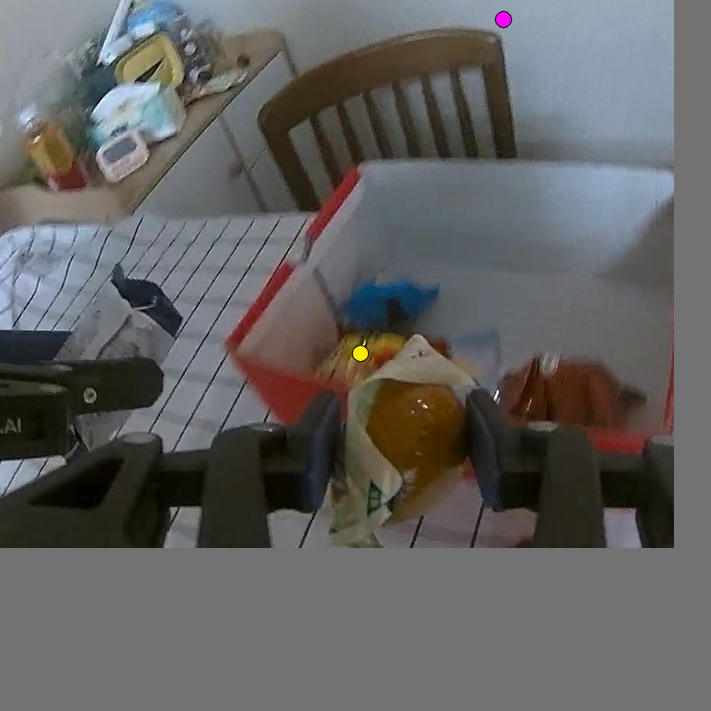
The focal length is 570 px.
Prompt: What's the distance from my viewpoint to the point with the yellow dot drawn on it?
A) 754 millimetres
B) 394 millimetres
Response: B

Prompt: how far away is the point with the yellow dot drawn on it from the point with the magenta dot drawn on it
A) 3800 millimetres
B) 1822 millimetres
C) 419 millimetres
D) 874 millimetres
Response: D

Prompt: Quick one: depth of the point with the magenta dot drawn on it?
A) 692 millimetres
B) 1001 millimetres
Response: B

